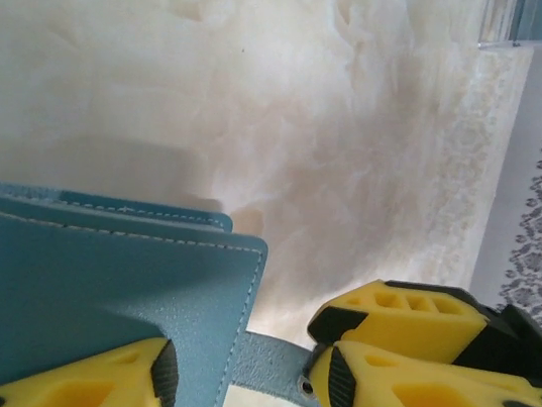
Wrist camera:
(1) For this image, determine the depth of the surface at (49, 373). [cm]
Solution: Roughly 6.9 cm from the viewpoint.
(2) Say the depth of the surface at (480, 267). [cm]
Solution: The camera is 67.8 cm from the surface at (480, 267).
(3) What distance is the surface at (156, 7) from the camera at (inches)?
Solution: Its depth is about 3.9 in.
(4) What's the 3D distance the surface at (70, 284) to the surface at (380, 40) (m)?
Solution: Roughly 0.185 m in a straight line.
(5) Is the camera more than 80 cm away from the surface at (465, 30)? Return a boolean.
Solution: false
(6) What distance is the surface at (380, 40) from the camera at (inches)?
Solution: 7.9 in or so.
